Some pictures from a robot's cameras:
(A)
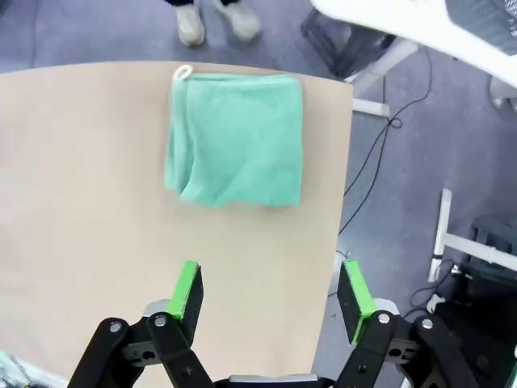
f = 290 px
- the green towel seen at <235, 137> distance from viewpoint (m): 0.364
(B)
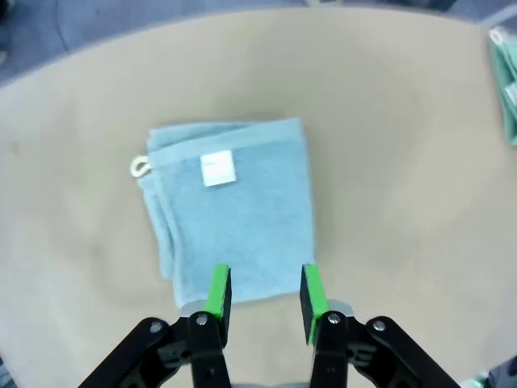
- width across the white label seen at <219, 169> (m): 0.035
